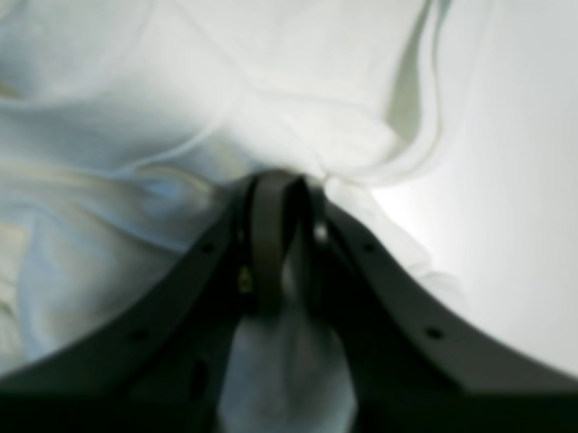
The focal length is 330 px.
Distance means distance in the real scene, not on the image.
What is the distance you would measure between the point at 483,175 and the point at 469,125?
0.02 meters

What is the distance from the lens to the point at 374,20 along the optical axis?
0.431 ft

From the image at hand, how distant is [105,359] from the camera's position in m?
0.05

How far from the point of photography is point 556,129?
136 mm

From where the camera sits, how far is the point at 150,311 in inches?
2.53

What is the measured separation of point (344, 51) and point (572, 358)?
0.17 metres

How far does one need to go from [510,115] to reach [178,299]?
146mm

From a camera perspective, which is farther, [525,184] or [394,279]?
[525,184]

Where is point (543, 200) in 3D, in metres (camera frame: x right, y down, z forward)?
(0.107, -0.007, 0.138)

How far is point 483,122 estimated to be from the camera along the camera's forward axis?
0.450 ft

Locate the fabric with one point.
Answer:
(144,121)

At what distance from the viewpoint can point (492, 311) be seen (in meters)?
0.14

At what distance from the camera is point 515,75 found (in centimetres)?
13.5

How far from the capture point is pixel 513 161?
138mm

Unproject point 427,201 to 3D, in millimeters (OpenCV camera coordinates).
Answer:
(59, -7, 140)

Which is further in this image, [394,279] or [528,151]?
[528,151]

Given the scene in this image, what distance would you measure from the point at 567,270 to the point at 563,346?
0.03 metres
